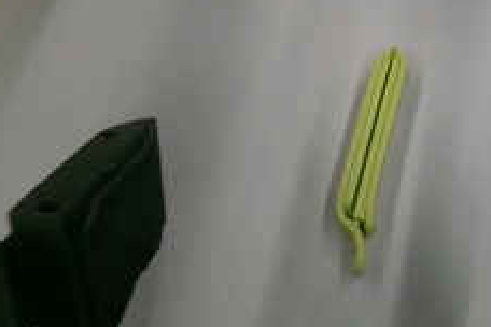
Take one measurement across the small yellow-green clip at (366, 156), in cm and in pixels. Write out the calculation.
True size ≈ 6.0 cm
Opposite edges: (349, 238), (389, 50)
Size in pixels = sqrt((389 - 349)^2 + (238 - 50)^2) = 192 px
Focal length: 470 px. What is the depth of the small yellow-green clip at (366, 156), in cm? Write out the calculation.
Distance from the camera = focal length * true size / size in pixels = 470 * 6.0 / 192 = 14.7 cm
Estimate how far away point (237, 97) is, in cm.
15.7
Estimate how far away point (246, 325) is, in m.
0.133
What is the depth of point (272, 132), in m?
0.152
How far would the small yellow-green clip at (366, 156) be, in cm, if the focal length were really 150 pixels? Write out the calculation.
Distance from the camera = focal length * true size / size in pixels = 150 * 6.0 / 192 = 4.7 cm
